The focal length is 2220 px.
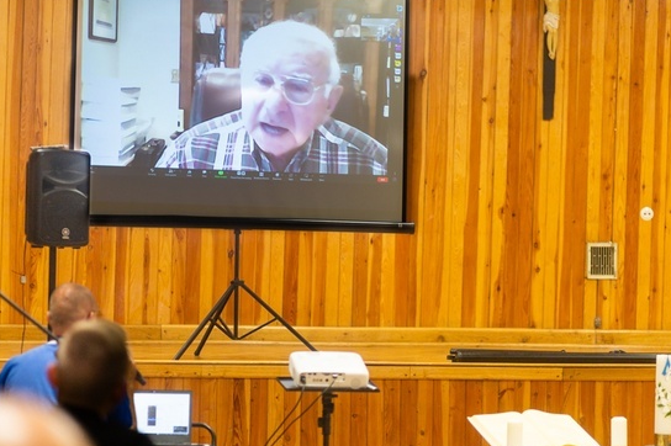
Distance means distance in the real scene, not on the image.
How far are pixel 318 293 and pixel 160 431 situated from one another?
4.10 m

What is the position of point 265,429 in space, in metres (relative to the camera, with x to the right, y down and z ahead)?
(-0.36, 1.08, 11.58)

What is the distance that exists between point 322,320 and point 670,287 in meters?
2.26

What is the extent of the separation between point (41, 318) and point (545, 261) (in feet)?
10.5

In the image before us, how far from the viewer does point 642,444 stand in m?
12.1

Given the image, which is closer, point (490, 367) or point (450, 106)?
point (490, 367)

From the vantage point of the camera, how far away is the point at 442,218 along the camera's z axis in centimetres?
1400

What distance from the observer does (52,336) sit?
7452 mm

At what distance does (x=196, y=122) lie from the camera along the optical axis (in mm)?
13030

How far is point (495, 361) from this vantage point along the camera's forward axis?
39.5 feet

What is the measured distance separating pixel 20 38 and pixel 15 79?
250mm

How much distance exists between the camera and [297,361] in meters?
9.70

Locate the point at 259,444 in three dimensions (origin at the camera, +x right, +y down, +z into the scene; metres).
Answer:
(-0.39, 1.15, 11.55)

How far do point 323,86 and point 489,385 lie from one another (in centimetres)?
225

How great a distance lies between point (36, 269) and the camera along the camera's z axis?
1351 centimetres

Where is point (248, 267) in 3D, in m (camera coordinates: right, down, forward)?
(-0.54, 0.28, 13.78)

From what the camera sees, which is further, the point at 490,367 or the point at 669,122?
the point at 669,122

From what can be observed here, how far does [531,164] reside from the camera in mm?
14084

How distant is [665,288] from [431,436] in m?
2.98

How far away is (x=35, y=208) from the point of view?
1101cm
